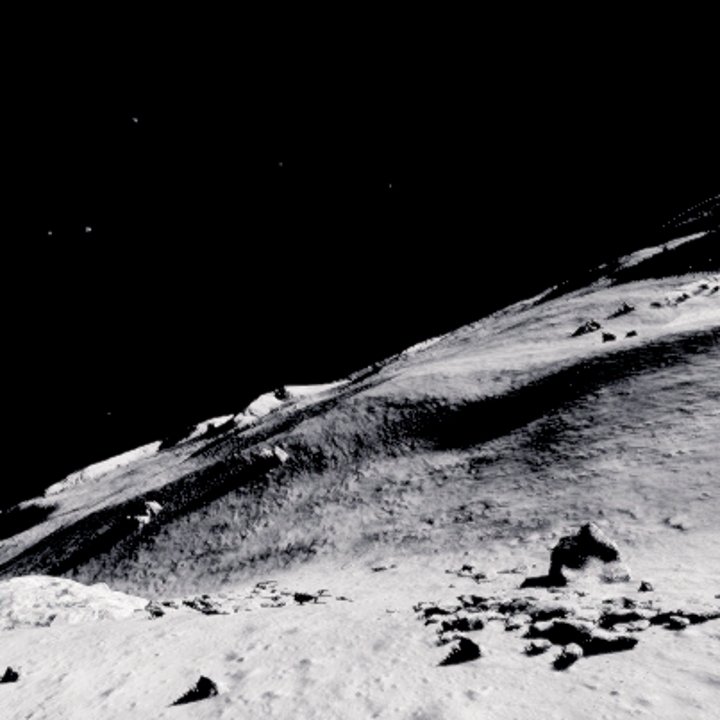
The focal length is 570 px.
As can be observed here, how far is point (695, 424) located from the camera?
44063mm

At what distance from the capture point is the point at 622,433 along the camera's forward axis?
165ft

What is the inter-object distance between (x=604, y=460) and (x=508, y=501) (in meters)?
8.61

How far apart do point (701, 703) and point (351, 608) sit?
16.1m

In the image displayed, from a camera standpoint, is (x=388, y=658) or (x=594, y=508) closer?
(x=388, y=658)

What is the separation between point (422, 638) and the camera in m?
17.1

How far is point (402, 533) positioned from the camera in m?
53.3

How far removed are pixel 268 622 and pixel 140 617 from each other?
7968mm

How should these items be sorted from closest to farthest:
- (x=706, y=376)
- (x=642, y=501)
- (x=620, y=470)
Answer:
(x=642, y=501) < (x=620, y=470) < (x=706, y=376)

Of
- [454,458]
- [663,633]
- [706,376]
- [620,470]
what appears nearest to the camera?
[663,633]

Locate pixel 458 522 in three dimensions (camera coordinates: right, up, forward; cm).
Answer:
(860, -1391, 4888)

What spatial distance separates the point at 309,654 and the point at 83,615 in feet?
51.6

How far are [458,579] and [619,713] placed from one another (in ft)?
65.6

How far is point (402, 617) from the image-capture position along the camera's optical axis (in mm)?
20814

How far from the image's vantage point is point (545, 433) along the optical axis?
6413cm

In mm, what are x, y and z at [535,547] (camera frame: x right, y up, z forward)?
(10306, -10938, 33005)

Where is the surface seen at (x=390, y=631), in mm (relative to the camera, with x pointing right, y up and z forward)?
(1070, -8667, 18654)

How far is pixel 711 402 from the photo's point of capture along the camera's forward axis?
47.7 meters

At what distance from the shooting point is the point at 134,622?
26103 mm

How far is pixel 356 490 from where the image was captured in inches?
3065

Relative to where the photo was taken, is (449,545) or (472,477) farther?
(472,477)

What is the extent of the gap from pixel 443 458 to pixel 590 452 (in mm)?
30164

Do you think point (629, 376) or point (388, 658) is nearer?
point (388, 658)
